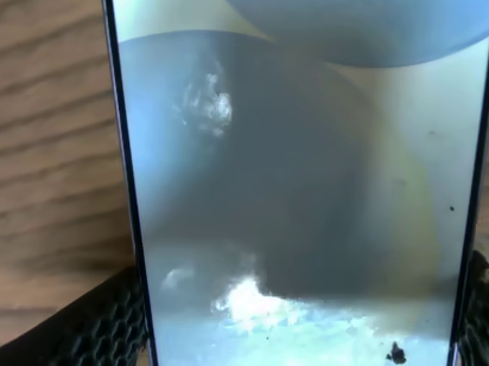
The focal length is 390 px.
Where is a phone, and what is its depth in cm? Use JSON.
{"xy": [305, 51], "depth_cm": 7.0}
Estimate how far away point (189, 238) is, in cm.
8.2
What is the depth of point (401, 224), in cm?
7.9
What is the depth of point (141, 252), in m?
0.084
